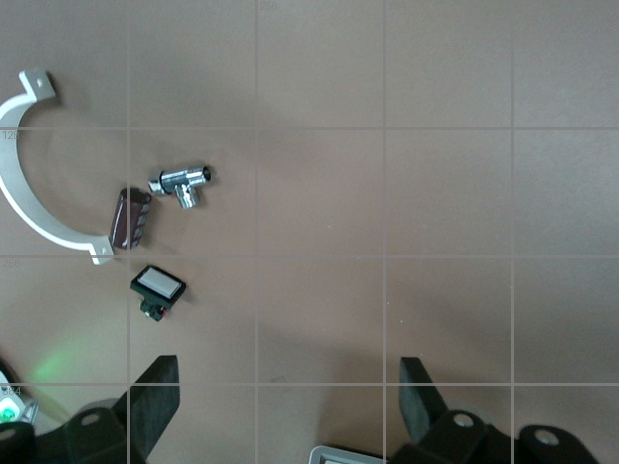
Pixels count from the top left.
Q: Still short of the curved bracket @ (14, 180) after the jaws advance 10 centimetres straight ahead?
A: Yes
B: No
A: A
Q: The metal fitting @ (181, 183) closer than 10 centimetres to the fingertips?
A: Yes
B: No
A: B
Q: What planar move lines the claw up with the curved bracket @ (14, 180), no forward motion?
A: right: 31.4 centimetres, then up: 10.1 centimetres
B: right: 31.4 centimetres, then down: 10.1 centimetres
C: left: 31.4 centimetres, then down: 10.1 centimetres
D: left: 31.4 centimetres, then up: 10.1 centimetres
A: D
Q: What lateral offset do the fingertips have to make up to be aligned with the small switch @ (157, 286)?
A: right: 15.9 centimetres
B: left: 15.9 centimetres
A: B
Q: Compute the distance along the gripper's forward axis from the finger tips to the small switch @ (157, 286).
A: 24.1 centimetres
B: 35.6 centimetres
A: A
